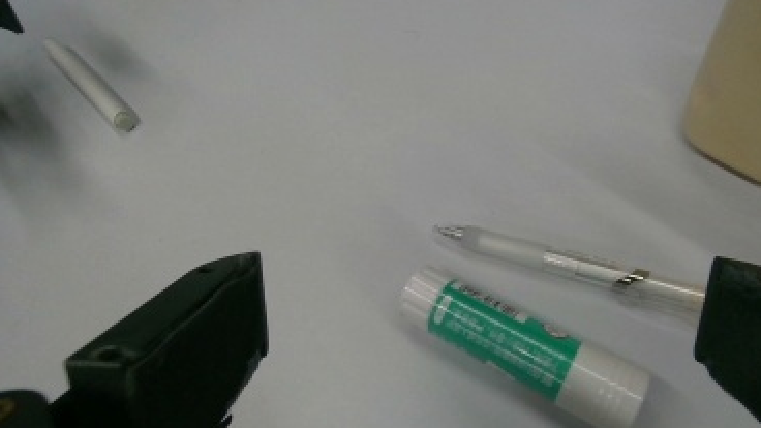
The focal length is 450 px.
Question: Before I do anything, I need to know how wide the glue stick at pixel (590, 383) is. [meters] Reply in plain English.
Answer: It's about 0.023m across.

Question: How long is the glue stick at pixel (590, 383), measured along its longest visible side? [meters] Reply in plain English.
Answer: Roughly 0.096m.

